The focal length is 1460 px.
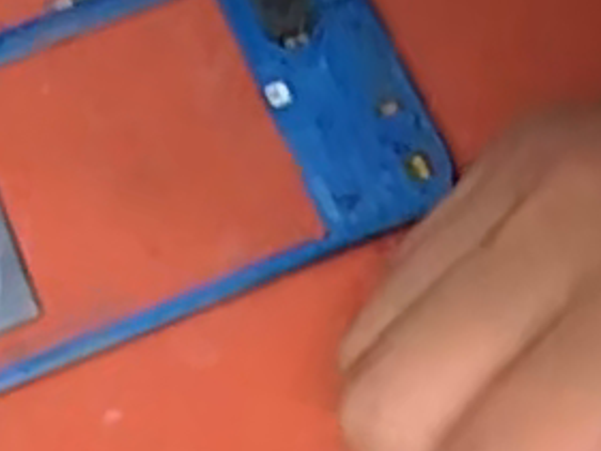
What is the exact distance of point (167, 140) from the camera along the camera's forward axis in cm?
30.4

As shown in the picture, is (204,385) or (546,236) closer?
(546,236)

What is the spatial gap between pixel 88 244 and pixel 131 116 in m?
0.029

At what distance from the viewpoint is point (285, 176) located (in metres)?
0.300

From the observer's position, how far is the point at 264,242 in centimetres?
29.6

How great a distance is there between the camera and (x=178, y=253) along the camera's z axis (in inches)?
11.63

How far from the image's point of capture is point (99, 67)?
0.308 m

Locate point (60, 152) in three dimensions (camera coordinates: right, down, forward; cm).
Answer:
(-5.0, -1.5, 30.3)

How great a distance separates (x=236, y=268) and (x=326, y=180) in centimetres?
2.6

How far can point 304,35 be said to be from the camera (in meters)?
0.308

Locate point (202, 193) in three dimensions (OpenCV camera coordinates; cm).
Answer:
(-2.0, -0.7, 29.9)

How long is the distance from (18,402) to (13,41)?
0.078 metres

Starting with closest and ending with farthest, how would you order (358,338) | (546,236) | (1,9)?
(546,236), (358,338), (1,9)

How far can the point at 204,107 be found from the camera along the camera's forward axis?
30.6 cm

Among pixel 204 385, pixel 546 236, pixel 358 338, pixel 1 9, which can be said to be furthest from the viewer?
pixel 1 9

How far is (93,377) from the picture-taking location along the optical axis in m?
0.286

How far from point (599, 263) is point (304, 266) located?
0.271 ft

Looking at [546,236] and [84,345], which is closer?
[546,236]

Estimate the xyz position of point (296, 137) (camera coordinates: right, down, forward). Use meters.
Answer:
(-0.001, -0.018, 0.302)

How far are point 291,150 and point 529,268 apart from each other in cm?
8.2

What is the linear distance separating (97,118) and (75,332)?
4.6 cm

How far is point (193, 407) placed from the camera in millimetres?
285

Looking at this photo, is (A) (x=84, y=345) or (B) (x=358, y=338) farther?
(A) (x=84, y=345)
